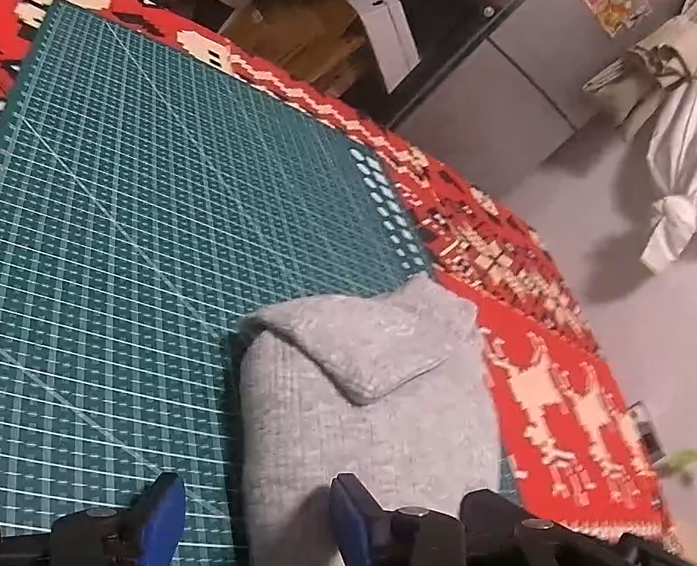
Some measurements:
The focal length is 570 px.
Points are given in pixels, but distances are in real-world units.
How long would a straight line from the spot at (196, 128) to the spot at (311, 186) be? Reply in plain English.

Taking depth into account, the spot at (196, 128) and the spot at (311, 186) are 85 mm apart.

Compute the depth of the spot at (196, 128) in camera coordinates. Reply in plain English.

The range from the camera to the spot at (196, 128) is 319 mm.

How far does the spot at (496, 438) lie from the point of view of this shot? Reply in plain English.

Along the camera's viewing axis, the spot at (496, 438) is 244 mm out.

Checking: how far is the spot at (330, 289) from the spot at (496, 438)? Reply in plain English.

distance from the spot at (330, 289) to the spot at (496, 438) is roughly 115 mm

What's the camera's distance to the spot at (330, 289)? Reply in plain English.

By my estimate, the spot at (330, 289) is 299 mm from the camera.

What distance separates the spot at (311, 186) from the camera? Reply in plain English.

The camera sees the spot at (311, 186) at a depth of 367 mm.

Estimate how far the spot at (444, 318) lies from the spot at (322, 433) in the physical scene. Reply in plain English.

Taking depth into account, the spot at (322, 433) and the spot at (444, 318) are 111 mm apart.

Is the spot at (322, 433) nearer to the camera than the spot at (444, 318), or the other way round? Reply in plain English.

In this photo, of the spot at (444, 318) and the spot at (322, 433), the one closer to the camera is the spot at (322, 433).

